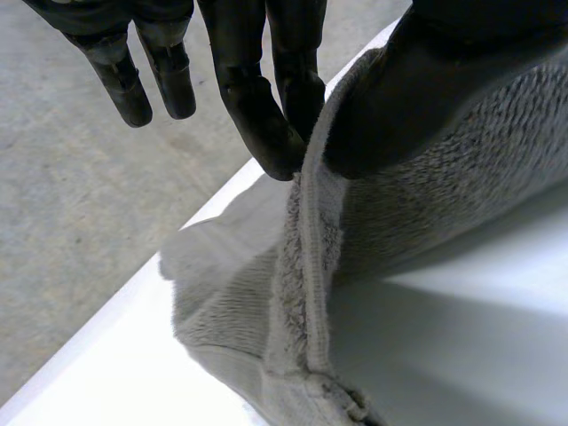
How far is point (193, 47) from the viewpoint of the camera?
2.110ft

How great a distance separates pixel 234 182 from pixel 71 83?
0.297 meters

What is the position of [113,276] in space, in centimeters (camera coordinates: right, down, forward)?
(-28.1, 9.9, 56.7)

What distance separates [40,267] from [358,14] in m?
0.865

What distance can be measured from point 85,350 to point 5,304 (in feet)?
0.536

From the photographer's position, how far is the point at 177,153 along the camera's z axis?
62.6 cm

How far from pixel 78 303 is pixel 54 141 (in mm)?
254

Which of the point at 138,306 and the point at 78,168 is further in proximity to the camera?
the point at 78,168

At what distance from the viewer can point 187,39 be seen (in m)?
0.638

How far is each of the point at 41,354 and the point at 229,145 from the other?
1.506 ft

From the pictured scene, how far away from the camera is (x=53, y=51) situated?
1.743 ft

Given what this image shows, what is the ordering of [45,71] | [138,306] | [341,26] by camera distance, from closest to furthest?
[138,306] → [45,71] → [341,26]

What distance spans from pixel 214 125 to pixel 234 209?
0.269 meters

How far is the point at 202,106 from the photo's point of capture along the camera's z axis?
25.63 inches

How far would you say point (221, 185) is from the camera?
26.26 inches

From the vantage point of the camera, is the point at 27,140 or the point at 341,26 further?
the point at 341,26

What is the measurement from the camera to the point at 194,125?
0.642 metres

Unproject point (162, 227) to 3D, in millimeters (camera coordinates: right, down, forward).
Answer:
(-214, 20, 610)

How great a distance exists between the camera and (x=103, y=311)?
0.533 meters

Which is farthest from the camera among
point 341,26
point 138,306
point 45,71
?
point 341,26

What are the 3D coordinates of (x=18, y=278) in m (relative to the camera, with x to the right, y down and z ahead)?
(-0.389, 0.091, 0.503)

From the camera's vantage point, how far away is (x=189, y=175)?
0.636m

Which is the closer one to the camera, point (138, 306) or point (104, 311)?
point (138, 306)
